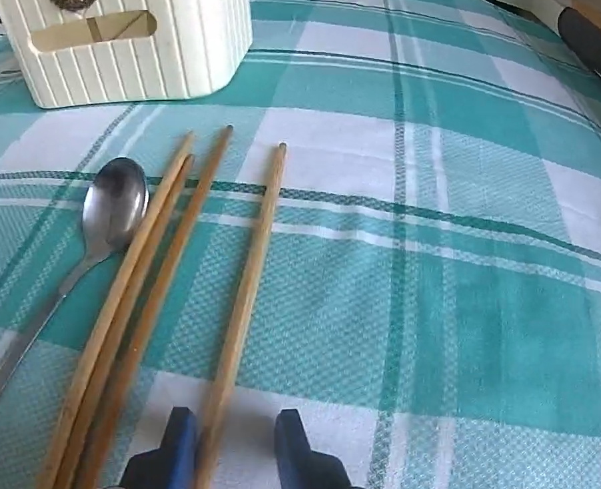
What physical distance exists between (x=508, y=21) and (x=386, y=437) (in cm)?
57.6

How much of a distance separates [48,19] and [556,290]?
32.0cm

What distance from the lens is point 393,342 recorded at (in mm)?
143

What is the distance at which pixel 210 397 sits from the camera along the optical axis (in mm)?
124

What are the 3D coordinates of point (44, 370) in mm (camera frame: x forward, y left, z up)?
(126, 95, -45)

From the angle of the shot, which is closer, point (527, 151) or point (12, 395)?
point (12, 395)

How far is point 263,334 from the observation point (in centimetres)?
14.2

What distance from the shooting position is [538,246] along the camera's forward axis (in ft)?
0.585

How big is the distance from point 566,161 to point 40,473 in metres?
0.325

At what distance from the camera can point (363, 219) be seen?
0.181 meters

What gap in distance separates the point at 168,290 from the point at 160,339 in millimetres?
21

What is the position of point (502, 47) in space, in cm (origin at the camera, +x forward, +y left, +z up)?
(37.0, -22.5, 22.0)

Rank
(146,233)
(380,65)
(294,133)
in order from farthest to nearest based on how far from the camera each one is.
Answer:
1. (380,65)
2. (294,133)
3. (146,233)

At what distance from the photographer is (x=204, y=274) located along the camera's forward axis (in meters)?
0.159

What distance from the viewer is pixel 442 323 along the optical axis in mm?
149

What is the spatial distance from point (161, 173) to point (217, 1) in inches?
4.57

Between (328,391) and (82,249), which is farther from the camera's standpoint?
(82,249)

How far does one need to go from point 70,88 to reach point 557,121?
1.181 ft

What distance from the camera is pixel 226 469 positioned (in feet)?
0.361

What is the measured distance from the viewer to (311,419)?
0.403 ft

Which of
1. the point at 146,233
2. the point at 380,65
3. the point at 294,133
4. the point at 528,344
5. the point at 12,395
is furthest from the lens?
the point at 380,65

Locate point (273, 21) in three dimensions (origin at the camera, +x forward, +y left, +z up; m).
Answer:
(0.358, 0.017, 0.218)

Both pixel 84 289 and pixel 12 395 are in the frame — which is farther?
pixel 84 289
